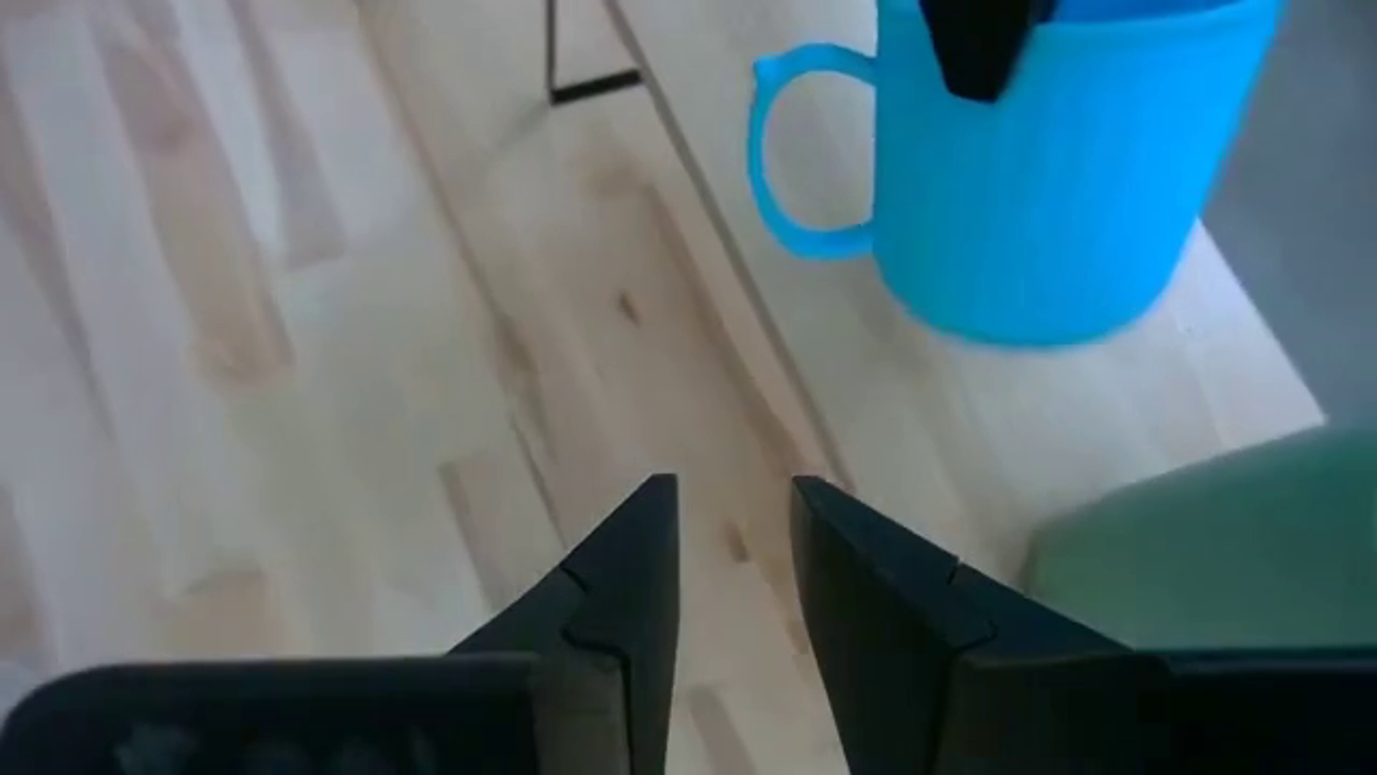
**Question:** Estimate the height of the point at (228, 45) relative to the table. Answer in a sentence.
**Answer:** Relative to the table, the height of the point at (228, 45) is 0.000 m.

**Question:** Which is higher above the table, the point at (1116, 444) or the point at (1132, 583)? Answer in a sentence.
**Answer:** Of the point at (1116, 444) and the point at (1132, 583), the point at (1132, 583) is higher.

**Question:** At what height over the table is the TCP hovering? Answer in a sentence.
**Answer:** To bring its tips level with the table, the hand must descend 0.265 m.

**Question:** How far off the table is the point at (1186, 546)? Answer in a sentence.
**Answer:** Relative to the table, the height of the point at (1186, 546) is 0.219 m.

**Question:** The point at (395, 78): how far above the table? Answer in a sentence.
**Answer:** Relative to the table, the height of the point at (395, 78) is 0.000 m.

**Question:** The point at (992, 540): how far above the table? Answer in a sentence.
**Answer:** The point at (992, 540) is 0.148 m above the table.

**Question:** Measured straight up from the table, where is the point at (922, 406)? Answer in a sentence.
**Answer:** Relative to the table, the height of the point at (922, 406) is 0.148 m.

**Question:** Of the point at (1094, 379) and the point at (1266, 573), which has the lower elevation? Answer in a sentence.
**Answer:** Of the point at (1094, 379) and the point at (1266, 573), the point at (1094, 379) is lower.

